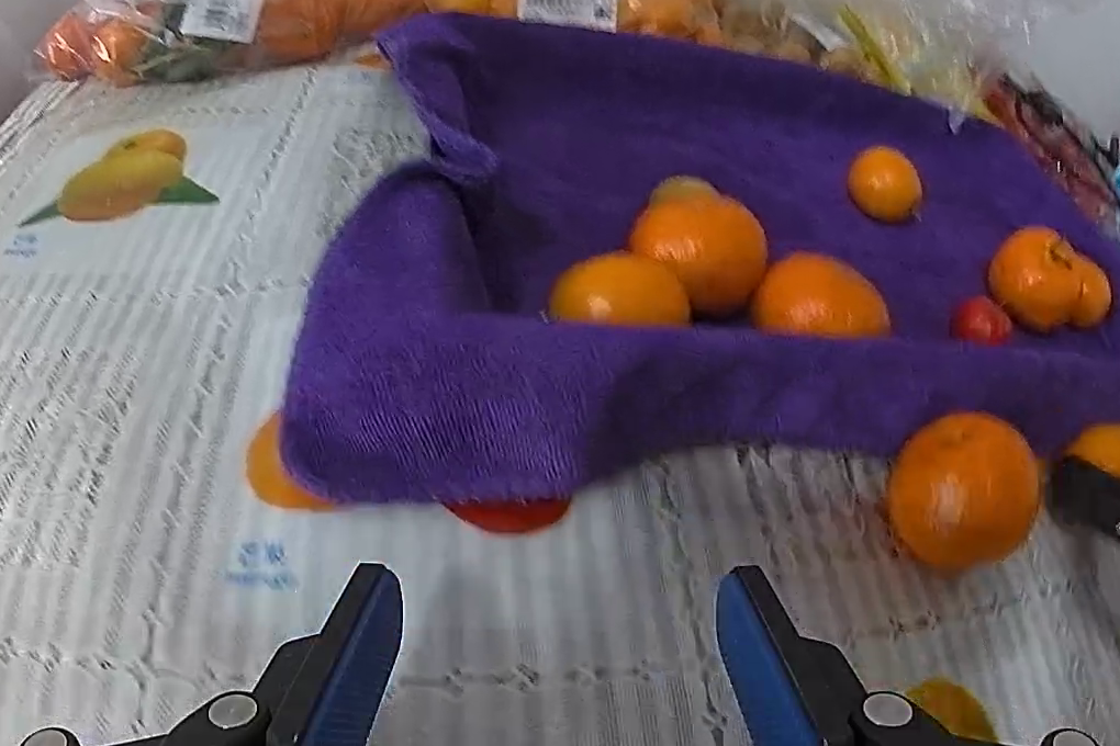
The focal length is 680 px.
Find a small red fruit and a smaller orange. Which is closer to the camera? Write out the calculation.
Small red fruit: at (976, 320), depth: about 21.0 cm
Smaller orange: at (628, 291), depth: about 16.8 cm
Compare the depths: 16.8 < 21.0
Closer to the camera: smaller orange
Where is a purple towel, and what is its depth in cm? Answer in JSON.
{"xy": [434, 384], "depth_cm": 14.3}
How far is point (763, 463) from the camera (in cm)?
18.0
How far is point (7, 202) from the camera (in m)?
0.20
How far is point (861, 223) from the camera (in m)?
0.26
